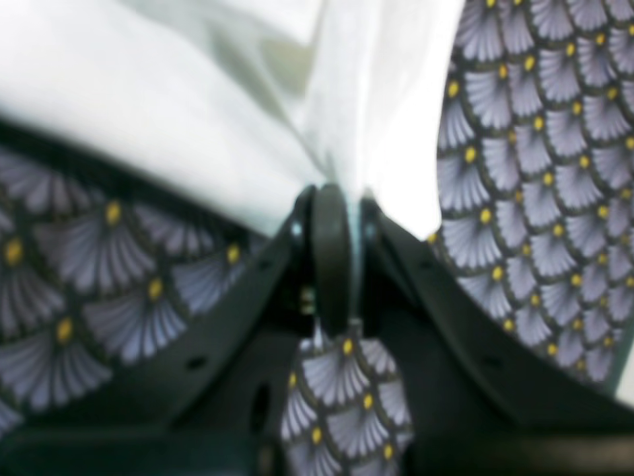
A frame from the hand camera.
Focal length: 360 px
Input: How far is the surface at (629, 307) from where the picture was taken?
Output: about 8.2 inches
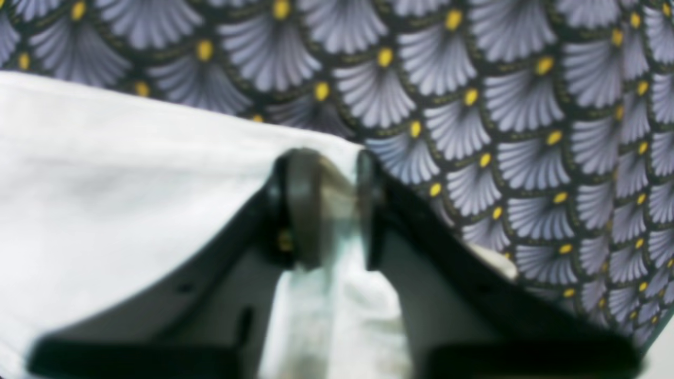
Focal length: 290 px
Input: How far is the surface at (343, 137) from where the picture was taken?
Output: about 4.2 inches
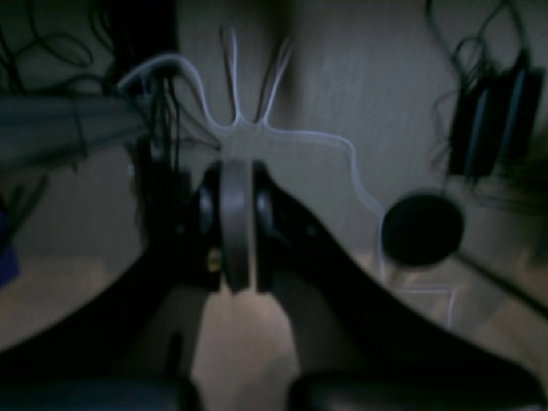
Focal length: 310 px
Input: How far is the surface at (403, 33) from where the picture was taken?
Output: about 13.9 inches
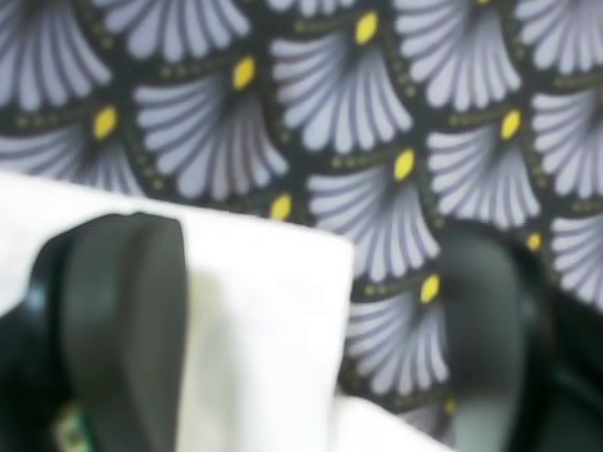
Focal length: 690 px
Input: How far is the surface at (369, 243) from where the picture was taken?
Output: about 5.7 inches
